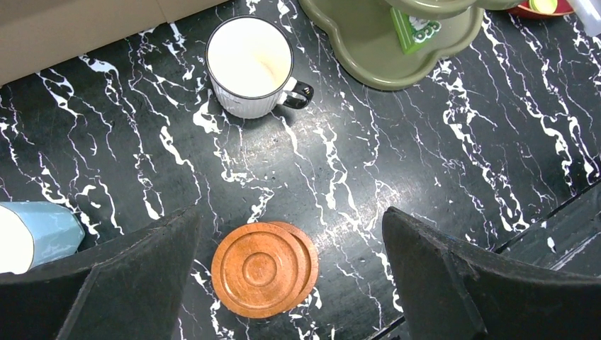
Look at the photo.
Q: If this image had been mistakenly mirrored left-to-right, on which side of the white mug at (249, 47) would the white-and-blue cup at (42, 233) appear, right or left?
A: Right
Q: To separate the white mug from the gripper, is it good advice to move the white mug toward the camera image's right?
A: No
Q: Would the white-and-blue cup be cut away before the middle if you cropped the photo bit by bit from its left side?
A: Yes
